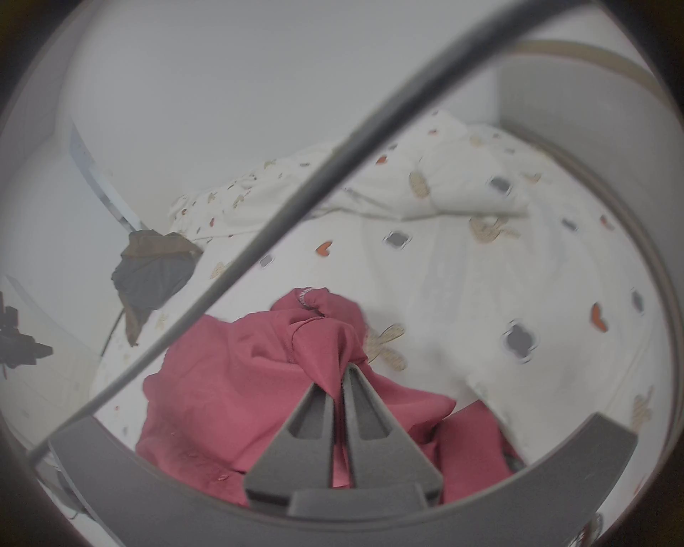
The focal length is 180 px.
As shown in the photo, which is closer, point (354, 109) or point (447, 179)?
point (447, 179)

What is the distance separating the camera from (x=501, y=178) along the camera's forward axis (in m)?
0.226

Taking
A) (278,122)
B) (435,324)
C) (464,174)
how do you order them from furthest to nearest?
(278,122)
(464,174)
(435,324)

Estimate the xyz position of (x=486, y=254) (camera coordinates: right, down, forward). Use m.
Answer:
(0.214, -0.029, 0.227)

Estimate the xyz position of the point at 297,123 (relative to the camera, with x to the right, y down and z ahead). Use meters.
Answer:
(-0.202, -0.693, 0.693)

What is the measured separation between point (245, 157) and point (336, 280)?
984mm

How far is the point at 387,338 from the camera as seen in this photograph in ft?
0.688

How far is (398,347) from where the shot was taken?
0.651 ft

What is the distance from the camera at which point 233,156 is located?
82.7 centimetres

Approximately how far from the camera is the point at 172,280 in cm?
46.8

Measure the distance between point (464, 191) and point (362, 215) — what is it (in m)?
0.202

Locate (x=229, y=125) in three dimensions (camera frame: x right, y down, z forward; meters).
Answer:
(-0.572, -0.758, 0.692)

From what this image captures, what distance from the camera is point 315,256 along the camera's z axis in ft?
1.139

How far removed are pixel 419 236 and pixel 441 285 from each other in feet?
0.331

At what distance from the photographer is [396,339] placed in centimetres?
20.5

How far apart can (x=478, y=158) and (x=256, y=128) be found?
95.0 cm

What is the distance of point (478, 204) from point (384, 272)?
198 mm

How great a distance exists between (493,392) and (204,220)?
3.681 ft

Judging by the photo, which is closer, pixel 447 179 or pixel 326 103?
pixel 447 179

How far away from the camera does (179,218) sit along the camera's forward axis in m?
0.860

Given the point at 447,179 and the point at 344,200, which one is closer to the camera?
the point at 447,179

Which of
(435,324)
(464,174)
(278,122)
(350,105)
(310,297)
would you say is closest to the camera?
(310,297)

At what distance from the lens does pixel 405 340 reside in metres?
0.200
